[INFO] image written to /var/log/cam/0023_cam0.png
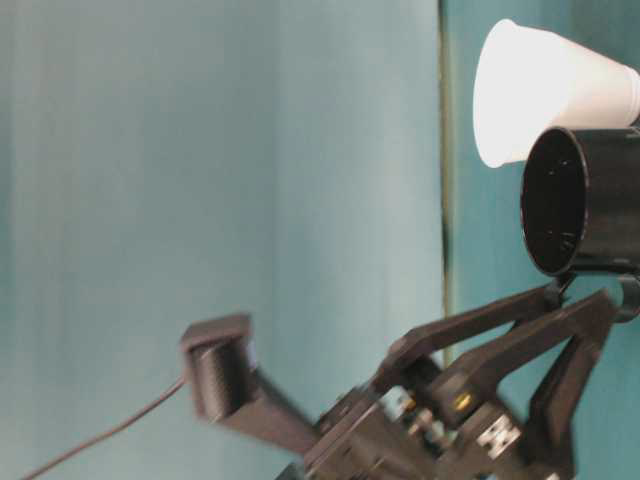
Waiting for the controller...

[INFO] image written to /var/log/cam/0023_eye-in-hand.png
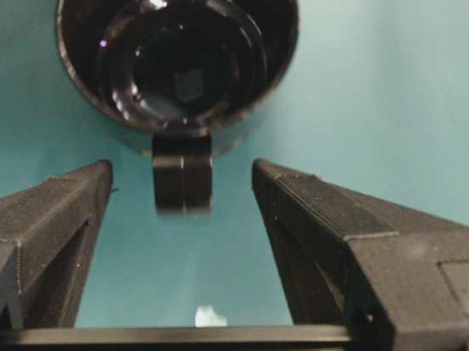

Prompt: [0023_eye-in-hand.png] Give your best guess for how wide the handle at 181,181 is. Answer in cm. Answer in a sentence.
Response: It's about 1.6 centimeters across.

